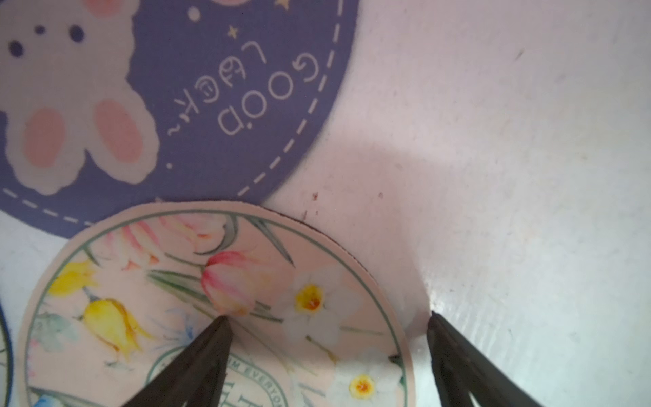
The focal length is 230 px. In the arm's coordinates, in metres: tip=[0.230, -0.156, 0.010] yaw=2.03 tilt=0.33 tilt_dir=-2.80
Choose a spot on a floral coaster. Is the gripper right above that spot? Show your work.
Floral coaster: at (247, 299)
Going straight down, the gripper lands at: (326, 326)
Offset right in the picture ~ -0.033 m
Offset up in the picture ~ 0.012 m
Picture right, in the arm's axes = (cos(yaw), sin(yaw)) = (cos(2.03), sin(2.03)) = (-0.443, 0.896)
Picture up, in the arm's axes = (-sin(yaw), cos(yaw)) = (-0.896, -0.443)
Move = offset right * picture right + offset up * picture up = -0.033 * (-0.443, 0.896) + 0.012 * (-0.896, -0.443) = (0.004, -0.035) m
New position = tip + move = (0.230, -0.156) + (0.004, -0.035) = (0.234, -0.191) m
Distance to move = sqrt(0.004**2 + (-0.035)**2) = 0.035 m
Lined up (within 0.02 m)? 0.035 >= 0.02, so no
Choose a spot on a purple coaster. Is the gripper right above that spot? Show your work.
Purple coaster: at (211, 105)
Going straight down, the gripper lands at: (326, 326)
Offset right in the picture ~ -0.042 m
Offset up in the picture ~ 0.084 m
Picture right, in the arm's axes = (cos(yaw), sin(yaw)) = (cos(2.03), sin(2.03)) = (-0.443, 0.896)
Picture up, in the arm's axes = (-sin(yaw), cos(yaw)) = (-0.896, -0.443)
Move = offset right * picture right + offset up * picture up = -0.042 * (-0.443, 0.896) + 0.084 * (-0.896, -0.443) = (-0.057, -0.075) m
New position = tip + move = (0.230, -0.156) + (-0.057, -0.075) = (0.173, -0.231) m
Distance to move = sqrt((-0.057)**2 + (-0.075)**2) = 0.094 m
Lined up (within 0.02 m)? 0.094 >= 0.02, so no
